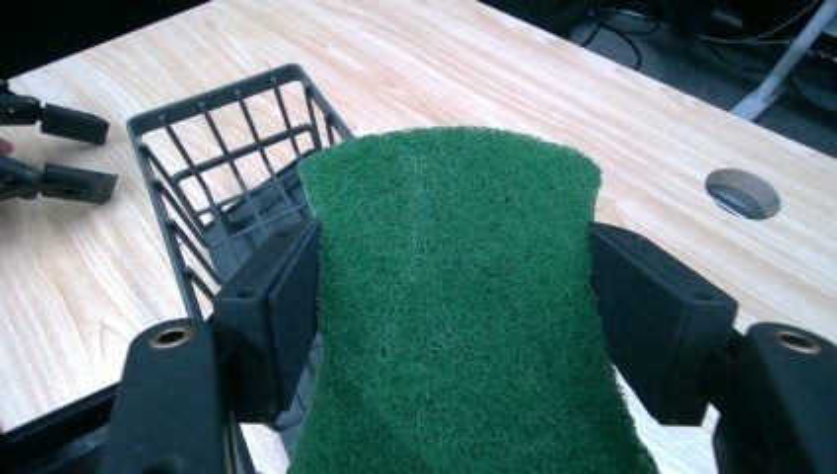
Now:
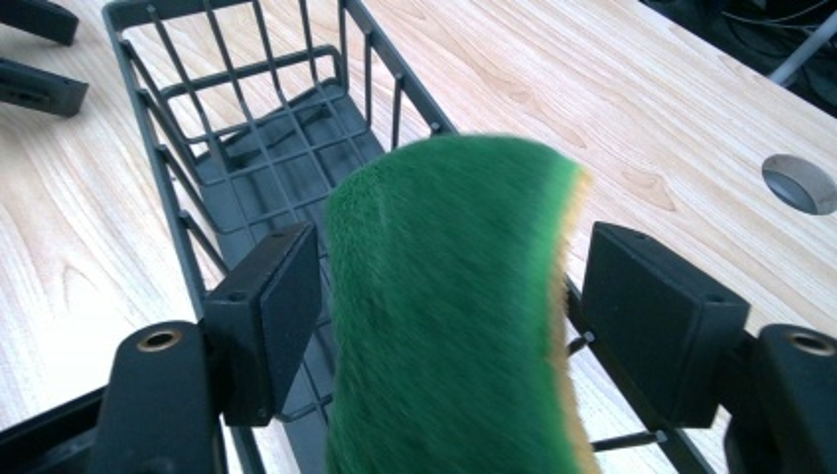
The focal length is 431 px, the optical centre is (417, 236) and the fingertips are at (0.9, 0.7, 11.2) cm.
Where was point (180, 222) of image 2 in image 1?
[185, 275]
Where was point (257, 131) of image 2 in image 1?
[251, 199]
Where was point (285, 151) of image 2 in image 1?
[275, 213]
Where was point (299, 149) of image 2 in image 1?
[285, 210]
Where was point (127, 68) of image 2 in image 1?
[144, 164]
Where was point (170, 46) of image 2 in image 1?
[178, 143]
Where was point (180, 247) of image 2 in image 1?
[185, 296]
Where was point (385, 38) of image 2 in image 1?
[338, 118]
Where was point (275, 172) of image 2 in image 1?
[266, 231]
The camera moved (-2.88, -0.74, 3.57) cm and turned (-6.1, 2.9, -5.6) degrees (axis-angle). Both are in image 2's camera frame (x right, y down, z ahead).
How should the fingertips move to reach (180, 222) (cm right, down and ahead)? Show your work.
In image 1: (185, 275)
Lens distortion: small
With the camera's turn undone = (185, 275) rotated by (6.1, -2.9, 5.6) degrees = (156, 205)
Disparity in x = 156 - 180 = -24 px
Pixels from centre = 156 - 417 = -261 px
Depth = (focal length * move right - pixels from centre * move ahead) / disparity = (431 * (-2.88) - (-261) * 3.57) / (-24) = (-1241.28 - (-931.77)) / (-24) = -309.51 / (-24) = 12.9 cm
Right of the camera = (x - centre x) * depth / focal length = (180 - 417) * 12.9 / 431 = -7.1 cm
Down from the camera = (y - centre y) * depth / focal length = (222 - 236) * 12.9 / 431 = -0.4 cm
From the fingertips = (right, down, depth) - fingertips = (-7.1, -0.4, 12.9) - (0.9, 0.7, 11.2) = (-8.0, -1.1, 1.7) cm
Between the fingers? no
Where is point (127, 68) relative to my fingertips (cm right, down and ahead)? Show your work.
In image 1: (144, 164)
Lens distortion: small
With the camera's turn undone = (144, 164) rotated by (6.1, -2.9, 5.6) degrees = (115, 83)
Disparity in y = 83 - 68 = 15 px
Pixels from centre = 83 - 236 = -153 px
Depth = (focal length * move down - pixels from centre * move ahead) / disparity = (431 * (-0.74) - (-153) * 3.57) / 15 = (-318.94 - (-546.21)) / 15 = 227.27 / 15 = 15.2 cm
Right of the camera ≈ -10.4 cm
Down from the camera ≈ -6.0 cm
From the fingertips = (right, down, depth) - fingertips = (-10.4, -6.0, 15.2) - (0.9, 0.7, 11.2) = (-11.3, -6.7, 4.0) cm
Between the fingers? no
